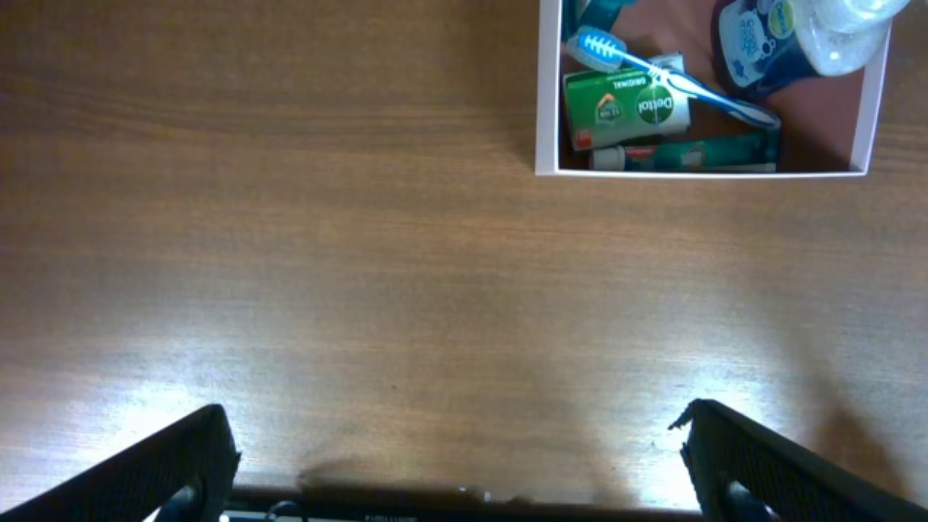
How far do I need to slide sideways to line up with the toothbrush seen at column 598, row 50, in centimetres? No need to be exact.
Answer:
Right 9 cm
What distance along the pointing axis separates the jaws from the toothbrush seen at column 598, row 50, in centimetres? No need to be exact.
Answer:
Roughly 27 cm
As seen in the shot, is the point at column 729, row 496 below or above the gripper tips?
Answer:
Below
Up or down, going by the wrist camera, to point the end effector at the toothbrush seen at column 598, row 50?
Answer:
Up
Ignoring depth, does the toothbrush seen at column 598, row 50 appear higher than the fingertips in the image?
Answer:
Yes
